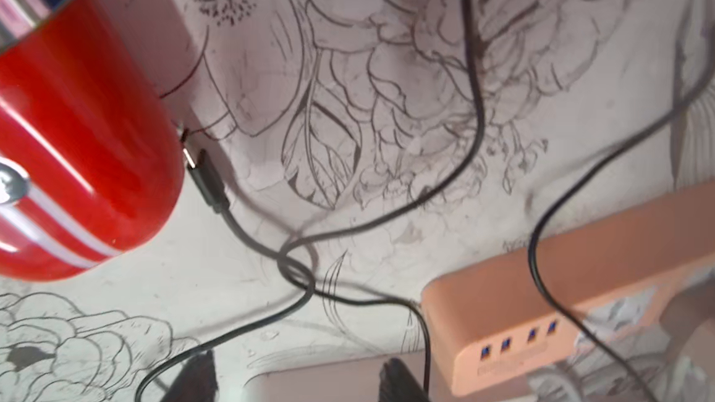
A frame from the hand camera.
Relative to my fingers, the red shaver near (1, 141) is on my left.
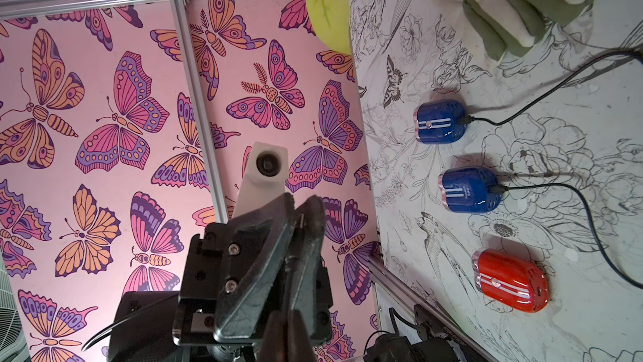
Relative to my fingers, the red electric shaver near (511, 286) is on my right.
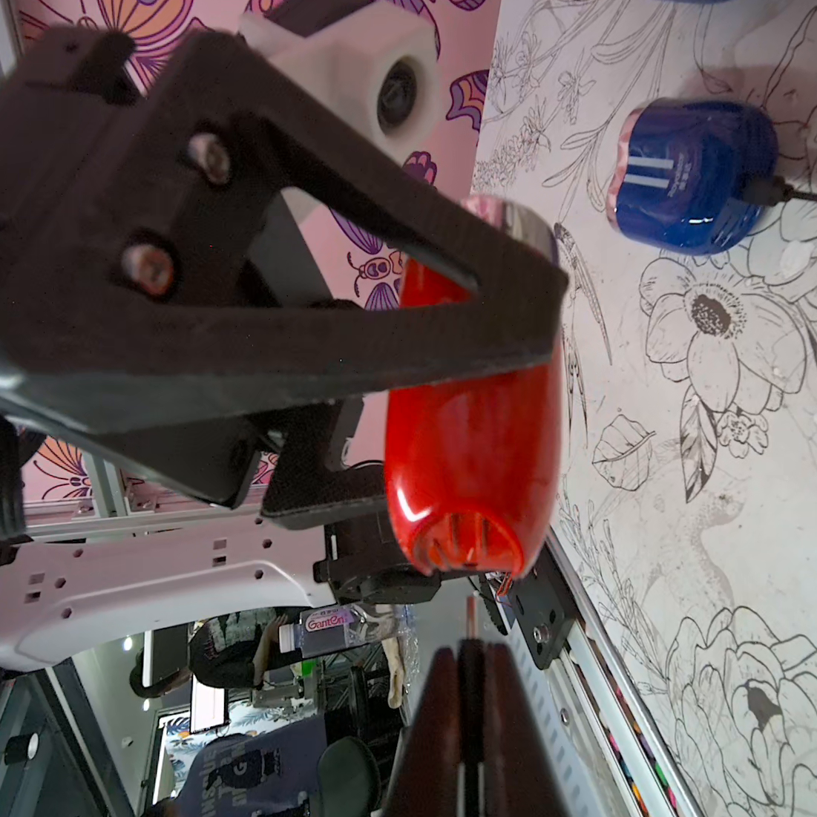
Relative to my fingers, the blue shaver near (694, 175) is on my right.
